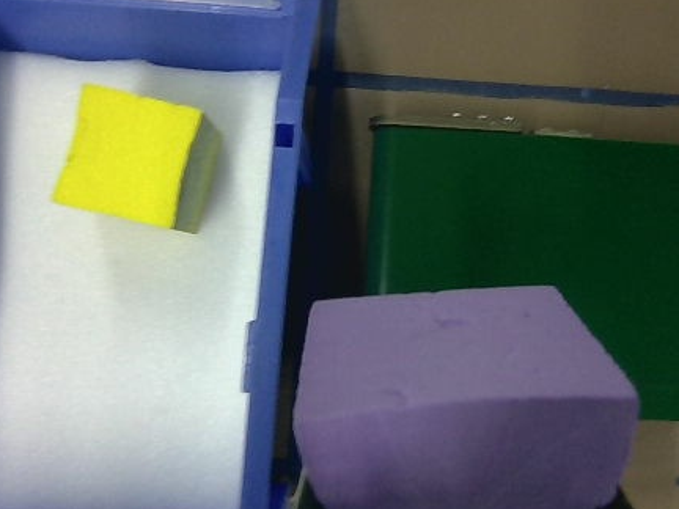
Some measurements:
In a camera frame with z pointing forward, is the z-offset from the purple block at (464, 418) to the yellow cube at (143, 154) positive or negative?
positive

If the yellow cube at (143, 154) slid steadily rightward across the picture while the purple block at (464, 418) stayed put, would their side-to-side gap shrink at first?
yes

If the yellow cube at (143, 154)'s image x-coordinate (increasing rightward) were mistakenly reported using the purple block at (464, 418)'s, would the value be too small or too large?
too large

